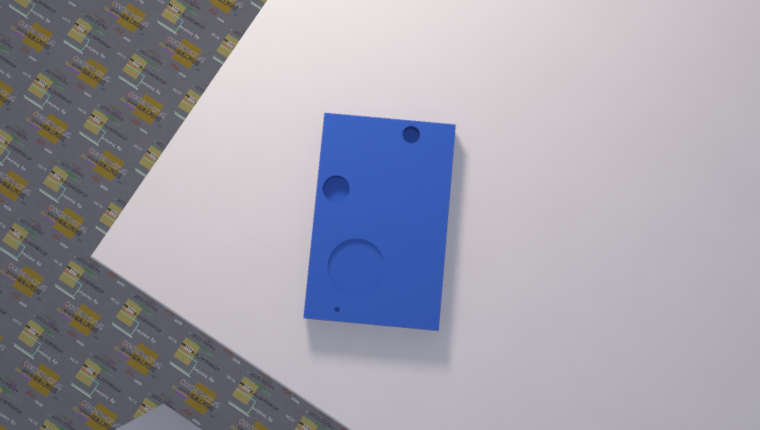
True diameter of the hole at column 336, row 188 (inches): 1.0in
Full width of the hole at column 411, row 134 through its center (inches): 0.6in
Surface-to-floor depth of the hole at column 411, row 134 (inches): 0.5in
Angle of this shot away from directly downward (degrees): 6 deg
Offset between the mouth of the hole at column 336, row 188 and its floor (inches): 0.4in
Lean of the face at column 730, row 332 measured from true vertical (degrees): 90 deg
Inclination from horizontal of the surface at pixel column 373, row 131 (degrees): 0 deg
